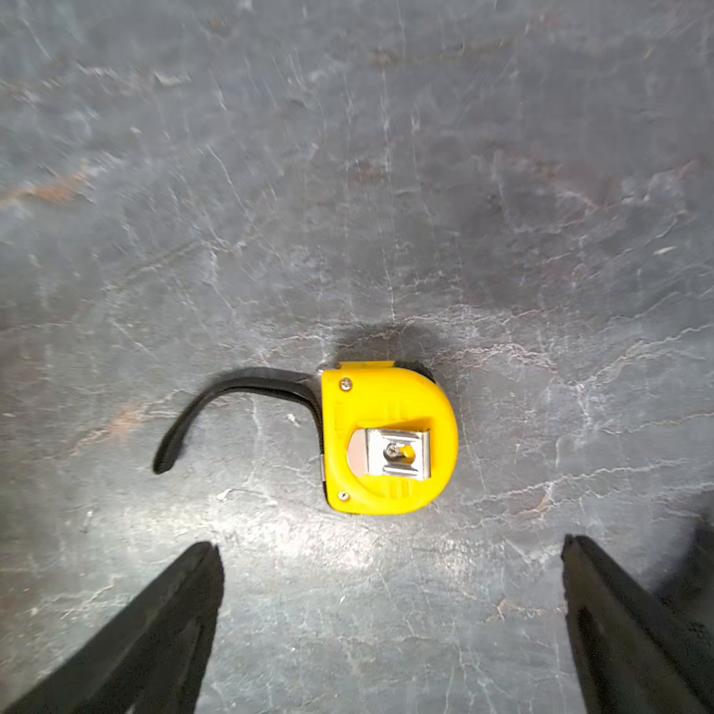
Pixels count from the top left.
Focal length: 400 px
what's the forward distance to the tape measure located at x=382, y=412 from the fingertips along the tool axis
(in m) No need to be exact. 0.07 m
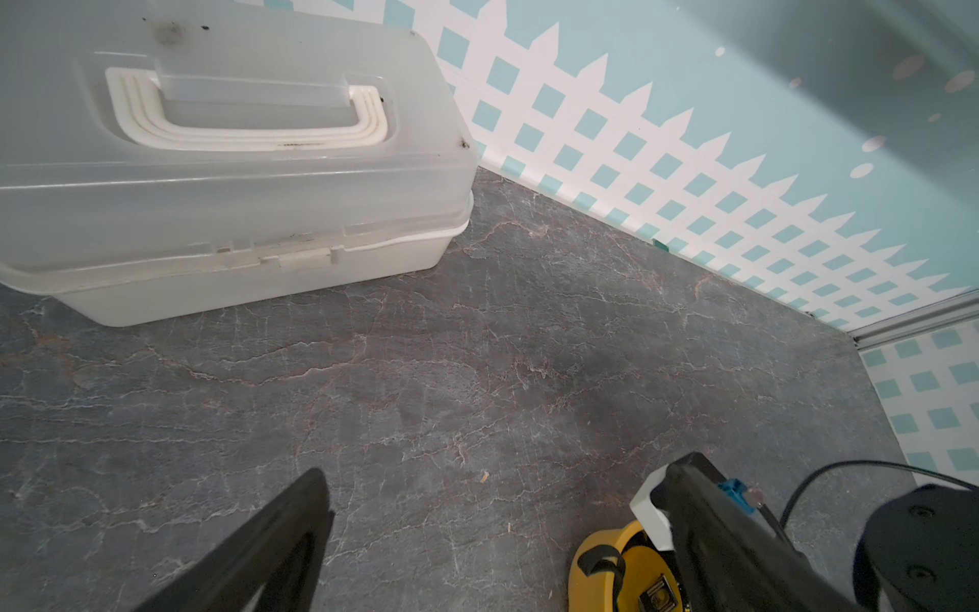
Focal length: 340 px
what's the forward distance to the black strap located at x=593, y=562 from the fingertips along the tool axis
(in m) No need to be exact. 0.07 m
